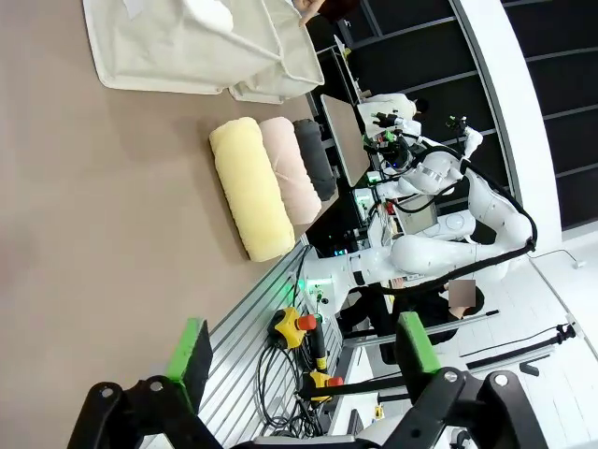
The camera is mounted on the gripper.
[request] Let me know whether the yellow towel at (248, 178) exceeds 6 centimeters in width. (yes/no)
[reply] Yes
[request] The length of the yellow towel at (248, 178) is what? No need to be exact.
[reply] 21 centimeters
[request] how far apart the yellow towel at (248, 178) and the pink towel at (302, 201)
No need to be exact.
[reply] 20 centimeters
